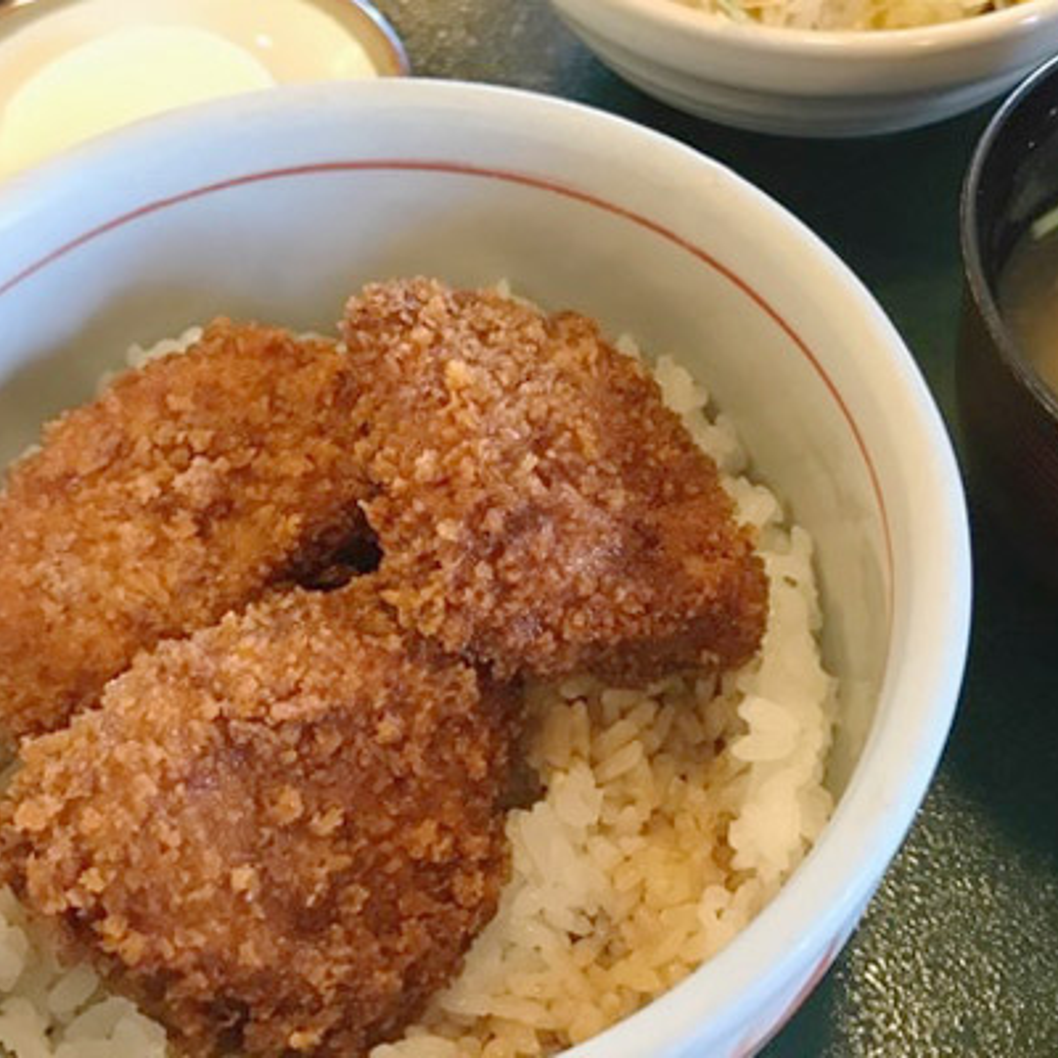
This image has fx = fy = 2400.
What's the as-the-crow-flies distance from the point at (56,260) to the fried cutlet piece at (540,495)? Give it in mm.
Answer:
around 76 mm
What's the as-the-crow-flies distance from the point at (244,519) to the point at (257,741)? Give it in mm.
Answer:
around 38 mm
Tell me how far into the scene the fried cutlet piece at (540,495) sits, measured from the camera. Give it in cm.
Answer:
around 30.2 cm
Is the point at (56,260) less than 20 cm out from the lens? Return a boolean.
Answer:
false
